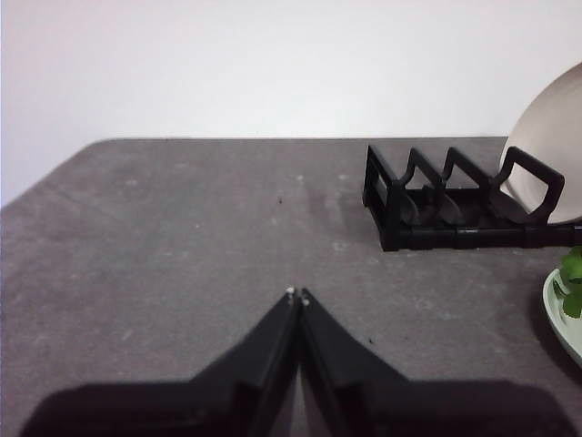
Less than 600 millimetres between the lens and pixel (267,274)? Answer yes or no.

Yes.

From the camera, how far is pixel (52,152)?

About 760 millimetres.

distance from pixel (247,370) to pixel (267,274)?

About 308 millimetres.

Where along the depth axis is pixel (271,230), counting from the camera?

About 463 millimetres.

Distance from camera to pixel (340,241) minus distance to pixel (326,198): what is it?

About -98 millimetres.

